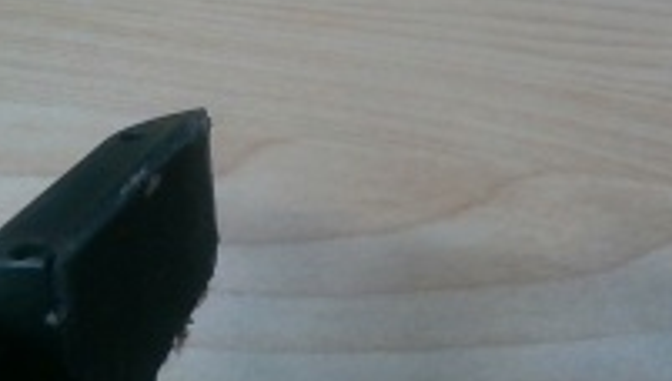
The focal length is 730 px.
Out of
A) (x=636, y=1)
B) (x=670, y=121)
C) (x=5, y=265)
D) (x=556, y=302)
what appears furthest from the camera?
(x=636, y=1)

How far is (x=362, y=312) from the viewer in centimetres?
13.4

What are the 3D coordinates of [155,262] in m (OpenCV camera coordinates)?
(-0.019, 0.008, 0.083)

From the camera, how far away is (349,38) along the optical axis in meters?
0.175

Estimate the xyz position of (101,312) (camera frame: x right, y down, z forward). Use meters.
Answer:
(-0.022, 0.011, 0.073)

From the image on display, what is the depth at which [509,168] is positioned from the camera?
148mm

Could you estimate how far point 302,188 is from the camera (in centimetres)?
15.0

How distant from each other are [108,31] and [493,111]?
9.7 cm

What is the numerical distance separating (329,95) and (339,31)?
0.069ft

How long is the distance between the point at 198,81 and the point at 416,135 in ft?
0.173

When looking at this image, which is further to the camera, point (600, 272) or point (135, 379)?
point (600, 272)

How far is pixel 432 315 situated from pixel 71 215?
7.5 cm

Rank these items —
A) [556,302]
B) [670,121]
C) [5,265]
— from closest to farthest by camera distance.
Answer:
[5,265] < [556,302] < [670,121]

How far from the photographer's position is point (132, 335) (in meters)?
0.079

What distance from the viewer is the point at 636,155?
14.6 cm

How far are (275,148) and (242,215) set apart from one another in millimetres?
17

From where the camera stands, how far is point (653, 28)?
0.549ft

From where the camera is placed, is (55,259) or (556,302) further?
(556,302)

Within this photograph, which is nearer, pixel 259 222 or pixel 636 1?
pixel 259 222

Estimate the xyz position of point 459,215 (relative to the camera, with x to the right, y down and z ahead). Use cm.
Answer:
(2.5, 0.5, 14.3)

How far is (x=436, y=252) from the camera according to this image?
13.9 cm

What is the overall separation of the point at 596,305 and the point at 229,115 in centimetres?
8.7

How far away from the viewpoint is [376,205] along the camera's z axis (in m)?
0.146
